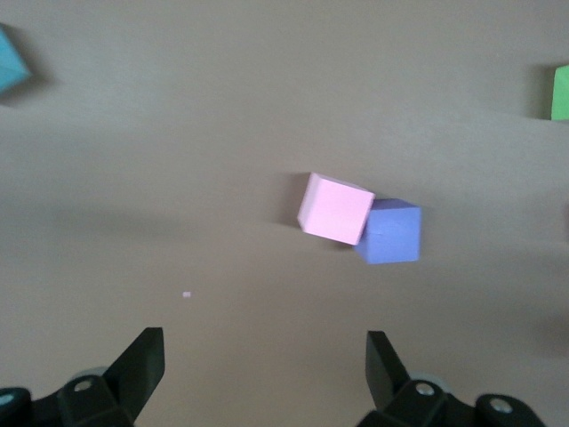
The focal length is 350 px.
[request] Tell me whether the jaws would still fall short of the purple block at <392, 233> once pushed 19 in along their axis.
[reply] No
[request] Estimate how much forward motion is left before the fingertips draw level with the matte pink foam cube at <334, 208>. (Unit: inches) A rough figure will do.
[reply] Close to 8 in.
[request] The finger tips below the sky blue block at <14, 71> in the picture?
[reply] Yes.
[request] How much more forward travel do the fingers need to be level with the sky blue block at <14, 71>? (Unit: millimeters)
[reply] Roughly 199 mm ahead of the tips.
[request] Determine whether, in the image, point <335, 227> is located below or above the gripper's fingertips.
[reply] In the image, point <335, 227> is above the gripper's fingertips.
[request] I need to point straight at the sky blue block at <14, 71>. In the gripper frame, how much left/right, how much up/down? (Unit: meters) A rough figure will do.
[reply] Shift 0.27 m left and 0.19 m up.
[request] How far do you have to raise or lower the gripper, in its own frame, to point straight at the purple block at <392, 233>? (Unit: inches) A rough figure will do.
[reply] Go 1 in up.
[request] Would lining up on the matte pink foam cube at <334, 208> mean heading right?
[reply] Yes
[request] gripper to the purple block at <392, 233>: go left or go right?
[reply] It's right for the purple block at <392, 233>.
